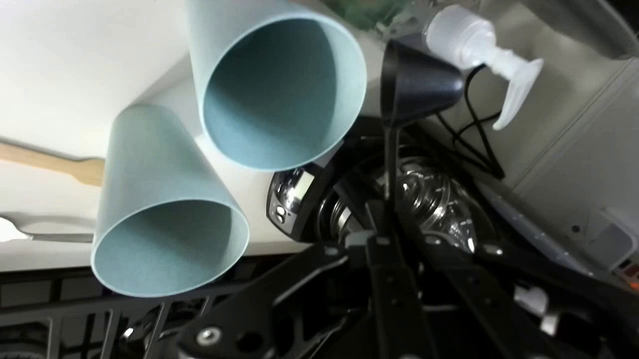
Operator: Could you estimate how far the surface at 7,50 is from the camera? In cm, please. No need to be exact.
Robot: 23
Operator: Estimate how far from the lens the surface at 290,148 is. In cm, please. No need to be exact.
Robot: 23
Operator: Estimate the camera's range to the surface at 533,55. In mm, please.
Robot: 469
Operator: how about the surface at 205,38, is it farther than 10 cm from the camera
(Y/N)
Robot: Y
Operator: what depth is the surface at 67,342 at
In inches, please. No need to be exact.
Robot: 16
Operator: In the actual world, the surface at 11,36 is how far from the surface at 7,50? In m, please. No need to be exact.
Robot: 0.01
